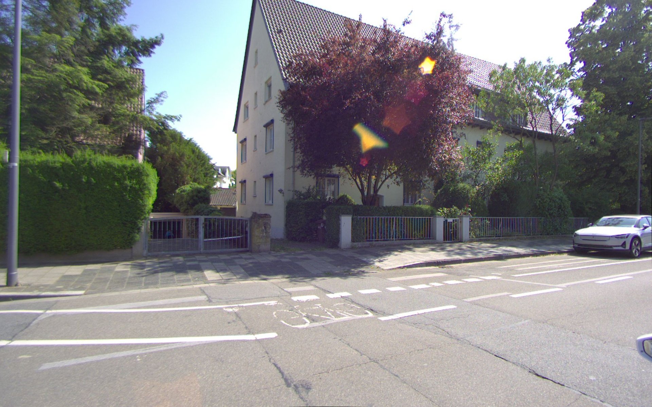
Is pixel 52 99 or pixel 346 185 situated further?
pixel 346 185

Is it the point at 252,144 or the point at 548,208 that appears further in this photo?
the point at 252,144

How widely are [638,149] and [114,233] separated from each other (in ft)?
87.5

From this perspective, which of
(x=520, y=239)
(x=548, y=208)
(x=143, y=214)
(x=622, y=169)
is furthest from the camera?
(x=622, y=169)

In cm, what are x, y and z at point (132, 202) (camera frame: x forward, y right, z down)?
(863, -506, -8)

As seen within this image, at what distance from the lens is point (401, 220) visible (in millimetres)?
13616

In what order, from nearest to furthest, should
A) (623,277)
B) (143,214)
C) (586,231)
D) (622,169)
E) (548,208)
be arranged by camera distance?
(623,277), (143,214), (586,231), (548,208), (622,169)

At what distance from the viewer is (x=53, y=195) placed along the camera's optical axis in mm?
7834

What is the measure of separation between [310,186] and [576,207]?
16516mm

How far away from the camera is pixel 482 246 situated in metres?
12.0

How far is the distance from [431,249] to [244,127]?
17566 millimetres

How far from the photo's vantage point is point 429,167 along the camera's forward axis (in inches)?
486

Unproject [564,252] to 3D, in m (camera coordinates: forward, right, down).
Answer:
(11.93, 8.41, 1.58)

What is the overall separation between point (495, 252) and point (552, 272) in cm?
332

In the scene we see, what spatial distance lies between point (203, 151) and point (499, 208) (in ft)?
88.6

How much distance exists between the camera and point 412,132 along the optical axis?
10654mm

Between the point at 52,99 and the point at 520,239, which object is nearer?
the point at 52,99

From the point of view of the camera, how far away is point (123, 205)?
28.0 feet

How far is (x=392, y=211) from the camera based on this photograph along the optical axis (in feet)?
44.2

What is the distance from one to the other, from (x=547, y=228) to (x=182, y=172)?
86.6ft

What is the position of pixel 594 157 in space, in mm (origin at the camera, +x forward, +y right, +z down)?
(22886, 18191, -3176)

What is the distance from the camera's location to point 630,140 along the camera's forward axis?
20.0 metres

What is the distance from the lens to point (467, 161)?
924 inches
